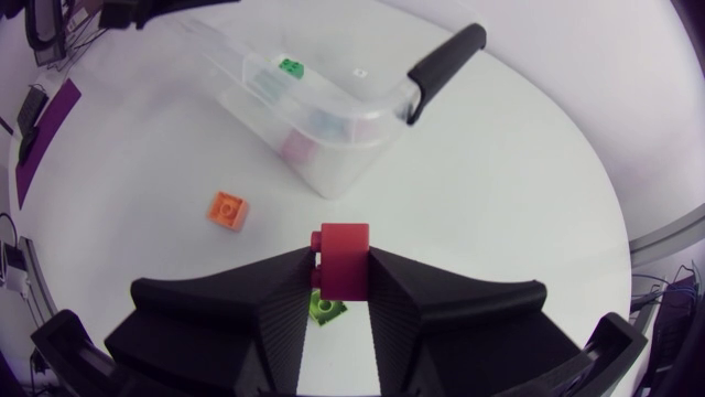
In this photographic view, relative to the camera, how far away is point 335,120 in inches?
3.72

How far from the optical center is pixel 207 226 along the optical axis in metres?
0.243

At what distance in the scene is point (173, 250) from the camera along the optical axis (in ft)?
0.746

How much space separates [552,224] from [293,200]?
1.214ft

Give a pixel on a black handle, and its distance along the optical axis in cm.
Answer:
(447, 56), 10.9 cm

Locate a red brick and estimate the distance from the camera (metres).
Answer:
[344, 253], 0.097 metres

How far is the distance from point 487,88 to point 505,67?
0.410ft

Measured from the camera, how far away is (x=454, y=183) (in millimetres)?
286

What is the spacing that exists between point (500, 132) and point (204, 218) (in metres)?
0.424

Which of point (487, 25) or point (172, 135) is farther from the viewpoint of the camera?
point (487, 25)

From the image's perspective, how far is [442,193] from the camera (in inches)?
11.01

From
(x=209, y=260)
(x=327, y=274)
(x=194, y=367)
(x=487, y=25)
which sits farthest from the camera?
(x=487, y=25)

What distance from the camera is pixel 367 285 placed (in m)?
0.096

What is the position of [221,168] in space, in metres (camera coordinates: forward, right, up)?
(0.271, -0.142, 0.021)

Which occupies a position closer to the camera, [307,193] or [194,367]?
[194,367]

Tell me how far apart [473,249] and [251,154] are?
0.281 m

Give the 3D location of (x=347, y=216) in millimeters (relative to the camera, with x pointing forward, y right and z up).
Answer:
(261, 5, -32)

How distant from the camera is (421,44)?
1.298 ft

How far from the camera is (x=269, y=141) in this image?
271mm
